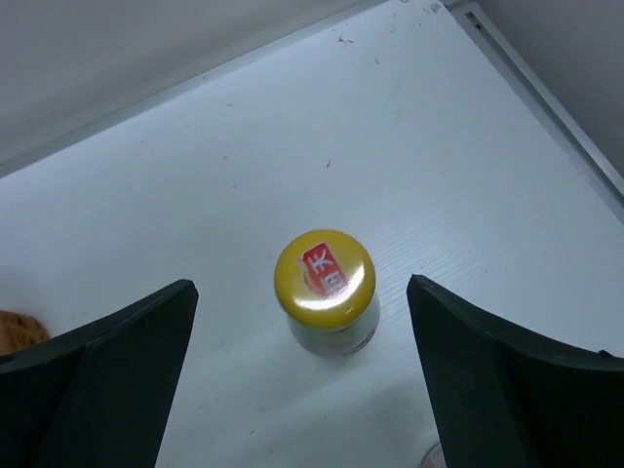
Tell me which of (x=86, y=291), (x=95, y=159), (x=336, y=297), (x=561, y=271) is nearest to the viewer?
(x=336, y=297)

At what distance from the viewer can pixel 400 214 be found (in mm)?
324

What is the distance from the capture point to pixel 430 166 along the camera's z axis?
0.335m

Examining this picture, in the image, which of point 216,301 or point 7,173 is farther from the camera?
point 7,173

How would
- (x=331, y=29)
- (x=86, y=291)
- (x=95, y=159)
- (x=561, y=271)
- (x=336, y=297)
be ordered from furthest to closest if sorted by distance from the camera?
(x=331, y=29) > (x=95, y=159) > (x=86, y=291) > (x=561, y=271) > (x=336, y=297)

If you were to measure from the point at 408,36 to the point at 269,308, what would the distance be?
297 millimetres

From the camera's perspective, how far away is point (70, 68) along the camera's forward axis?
0.347 m

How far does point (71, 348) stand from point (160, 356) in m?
0.036

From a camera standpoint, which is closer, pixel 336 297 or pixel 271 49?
pixel 336 297

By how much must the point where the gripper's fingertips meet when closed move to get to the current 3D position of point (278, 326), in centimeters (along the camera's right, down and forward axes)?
(-2.3, 5.1, 15.4)

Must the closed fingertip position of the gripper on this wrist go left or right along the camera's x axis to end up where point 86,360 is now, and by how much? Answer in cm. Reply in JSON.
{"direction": "left", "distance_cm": 4.2}

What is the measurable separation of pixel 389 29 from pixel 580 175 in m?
0.226

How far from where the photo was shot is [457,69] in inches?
14.31

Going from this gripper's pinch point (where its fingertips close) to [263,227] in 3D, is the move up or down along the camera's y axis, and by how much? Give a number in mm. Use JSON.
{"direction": "up", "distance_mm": 28}

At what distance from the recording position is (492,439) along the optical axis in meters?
0.079

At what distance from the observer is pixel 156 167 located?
356 millimetres

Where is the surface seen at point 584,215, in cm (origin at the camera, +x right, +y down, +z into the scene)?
(22.3, -1.8, 31.2)

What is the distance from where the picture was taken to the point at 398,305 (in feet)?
0.989

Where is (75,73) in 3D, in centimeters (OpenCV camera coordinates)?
(-22.2, -15.3, 35.4)

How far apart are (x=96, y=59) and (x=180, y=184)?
0.466 feet

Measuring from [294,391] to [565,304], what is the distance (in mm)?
218

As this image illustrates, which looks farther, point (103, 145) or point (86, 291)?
point (103, 145)

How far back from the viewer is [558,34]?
0.361 meters

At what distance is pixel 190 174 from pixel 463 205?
9.56 inches

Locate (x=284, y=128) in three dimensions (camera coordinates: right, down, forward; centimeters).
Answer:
(-2.8, -10.2, 35.8)

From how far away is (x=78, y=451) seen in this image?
3.01 inches

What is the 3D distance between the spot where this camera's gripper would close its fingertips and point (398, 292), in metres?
0.173
